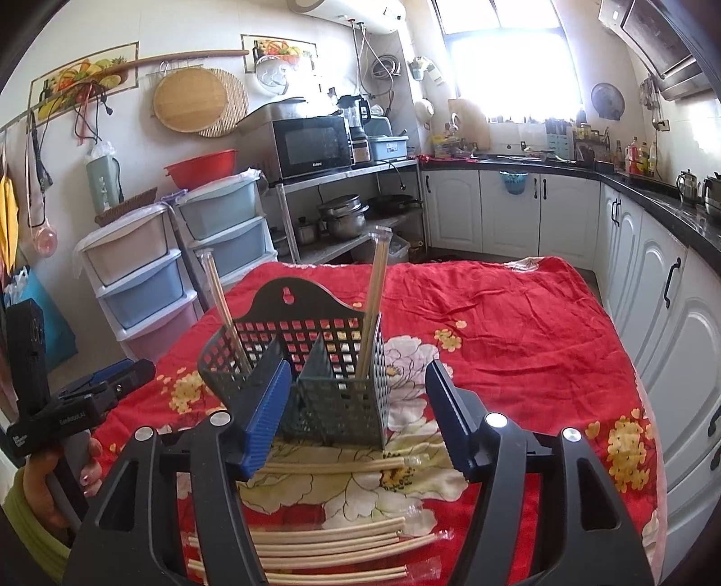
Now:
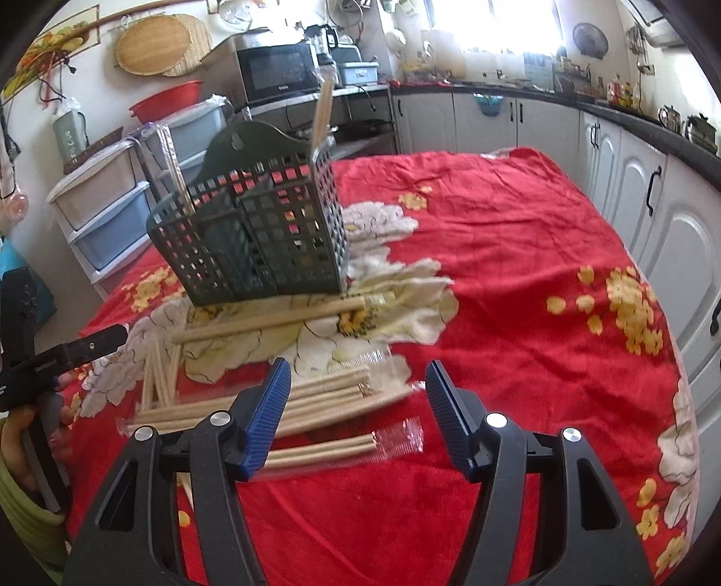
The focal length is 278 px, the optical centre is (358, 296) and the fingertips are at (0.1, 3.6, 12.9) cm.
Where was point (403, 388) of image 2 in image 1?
[430, 535]
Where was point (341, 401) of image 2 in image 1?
[382, 543]
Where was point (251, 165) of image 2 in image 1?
[301, 319]
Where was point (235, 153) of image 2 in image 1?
[285, 306]
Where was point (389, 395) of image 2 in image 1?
[419, 541]
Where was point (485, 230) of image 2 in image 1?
[512, 381]
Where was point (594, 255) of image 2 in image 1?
[604, 403]
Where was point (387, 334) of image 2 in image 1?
[421, 491]
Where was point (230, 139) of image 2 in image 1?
[281, 292]
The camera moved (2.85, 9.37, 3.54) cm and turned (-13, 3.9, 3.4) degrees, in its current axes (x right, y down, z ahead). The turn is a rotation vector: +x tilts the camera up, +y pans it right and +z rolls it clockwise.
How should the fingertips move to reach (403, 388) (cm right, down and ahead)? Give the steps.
Match in image 1: (430, 535)
Lens distortion: too large to triangulate
Estimated depth: about 16.3 cm
Right of the camera: about 2.8 cm
Down from the camera: about 5.6 cm
Offset = (right, down, depth) - fingertips = (2.8, 5.6, 16.3) - (0.1, 3.6, 12.9) = (2.7, 2.0, 3.4) cm
Is that point where the fingertips would close? no
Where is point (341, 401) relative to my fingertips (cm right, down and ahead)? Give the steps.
Match in image 1: (382, 543)
Lens distortion: too large to triangulate
Estimated depth: about 16.3 cm
Right of the camera: about -1.0 cm
Down from the camera: about 6.5 cm
Offset = (right, down, depth) - fingertips = (-1.0, 6.5, 16.3) - (0.1, 3.6, 12.9) = (-1.1, 2.9, 3.4) cm
Is that point where the fingertips would close? no
